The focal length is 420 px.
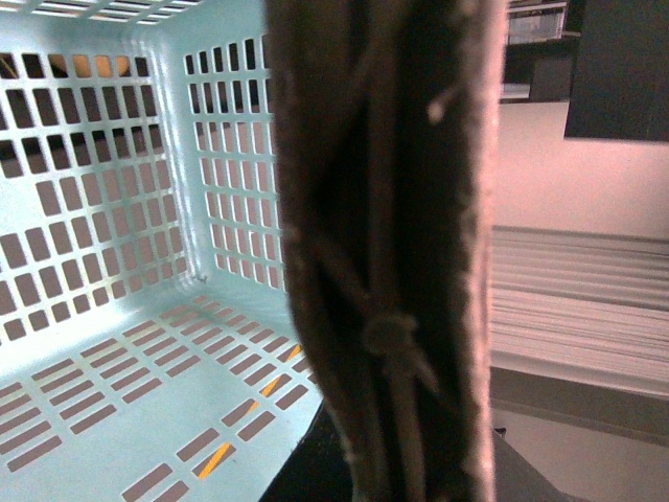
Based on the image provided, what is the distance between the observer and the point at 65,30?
24.5 centimetres

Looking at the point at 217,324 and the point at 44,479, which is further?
the point at 217,324

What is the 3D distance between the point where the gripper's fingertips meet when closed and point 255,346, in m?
0.21

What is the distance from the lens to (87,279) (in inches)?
11.77

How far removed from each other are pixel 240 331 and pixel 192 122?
0.16 meters

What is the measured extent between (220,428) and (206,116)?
0.21 m

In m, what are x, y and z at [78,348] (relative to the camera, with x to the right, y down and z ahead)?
(-0.183, 0.066, 0.297)

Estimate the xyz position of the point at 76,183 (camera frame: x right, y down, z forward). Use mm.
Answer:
(-175, -50, 281)

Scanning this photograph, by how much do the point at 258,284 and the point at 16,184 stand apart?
17.3cm

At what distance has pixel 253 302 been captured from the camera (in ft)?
1.09

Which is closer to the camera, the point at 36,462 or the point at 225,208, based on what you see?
the point at 36,462

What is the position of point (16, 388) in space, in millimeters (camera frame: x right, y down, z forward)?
(-203, 84, 265)

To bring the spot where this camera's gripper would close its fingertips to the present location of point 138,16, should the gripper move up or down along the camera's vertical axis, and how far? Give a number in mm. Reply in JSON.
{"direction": "up", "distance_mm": 171}

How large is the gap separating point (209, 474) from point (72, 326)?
161mm

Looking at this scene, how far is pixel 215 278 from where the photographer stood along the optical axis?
1.166 ft

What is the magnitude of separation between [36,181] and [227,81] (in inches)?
5.39

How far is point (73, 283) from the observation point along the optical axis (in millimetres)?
293

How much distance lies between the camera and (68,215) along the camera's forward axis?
28.2cm

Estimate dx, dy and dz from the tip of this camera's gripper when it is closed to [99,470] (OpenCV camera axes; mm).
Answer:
(-133, 93, 115)

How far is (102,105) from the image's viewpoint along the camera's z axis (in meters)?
0.28

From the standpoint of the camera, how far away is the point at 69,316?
295 mm

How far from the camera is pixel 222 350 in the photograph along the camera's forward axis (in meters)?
0.29

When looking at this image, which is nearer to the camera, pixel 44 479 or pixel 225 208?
pixel 44 479

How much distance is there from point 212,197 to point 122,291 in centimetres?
10.0
